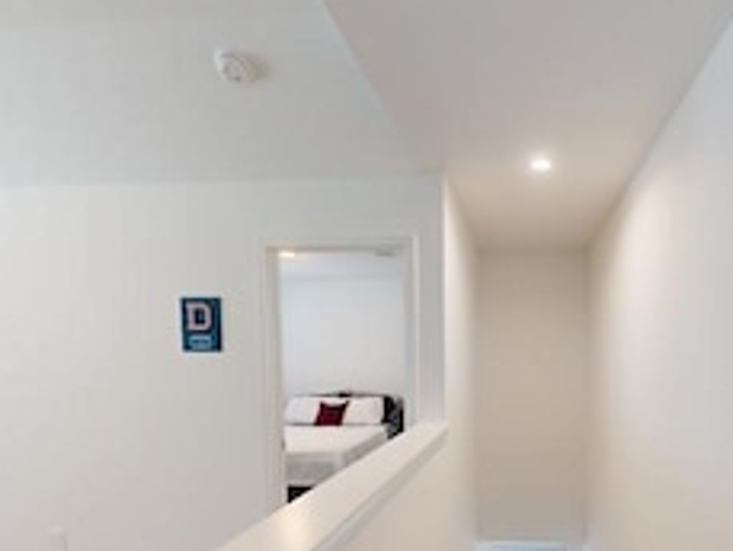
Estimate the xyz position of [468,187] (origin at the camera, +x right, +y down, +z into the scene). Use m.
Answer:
(0.59, -0.43, 3.40)

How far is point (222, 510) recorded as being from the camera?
3689 mm

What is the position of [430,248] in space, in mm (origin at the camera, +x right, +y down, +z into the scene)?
(390, -110, 3351)

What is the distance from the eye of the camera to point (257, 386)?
3.72m

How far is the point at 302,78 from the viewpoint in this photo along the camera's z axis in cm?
314

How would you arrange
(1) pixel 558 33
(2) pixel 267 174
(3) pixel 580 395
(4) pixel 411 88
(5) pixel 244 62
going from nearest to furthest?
(1) pixel 558 33
(4) pixel 411 88
(5) pixel 244 62
(2) pixel 267 174
(3) pixel 580 395

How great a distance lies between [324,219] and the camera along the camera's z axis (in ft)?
12.0

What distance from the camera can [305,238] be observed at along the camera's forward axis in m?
3.70

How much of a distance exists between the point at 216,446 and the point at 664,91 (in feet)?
9.63

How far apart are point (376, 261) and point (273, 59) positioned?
3558mm

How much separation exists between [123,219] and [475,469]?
269cm

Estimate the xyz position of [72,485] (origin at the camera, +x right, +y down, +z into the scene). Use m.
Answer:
(-1.59, 1.25, 3.96)

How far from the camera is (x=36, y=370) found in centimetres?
409

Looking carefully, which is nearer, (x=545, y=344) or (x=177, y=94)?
(x=177, y=94)

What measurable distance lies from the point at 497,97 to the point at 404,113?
0.39 metres

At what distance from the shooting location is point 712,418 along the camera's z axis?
5.15 feet

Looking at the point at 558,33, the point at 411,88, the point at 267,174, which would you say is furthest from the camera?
the point at 267,174

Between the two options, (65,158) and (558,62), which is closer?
(558,62)

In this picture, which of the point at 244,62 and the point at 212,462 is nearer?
the point at 244,62

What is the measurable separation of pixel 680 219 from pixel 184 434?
293 centimetres

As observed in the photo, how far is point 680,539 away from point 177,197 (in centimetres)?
314

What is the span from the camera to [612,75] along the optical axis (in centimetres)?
192

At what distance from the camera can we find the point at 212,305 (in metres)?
3.85
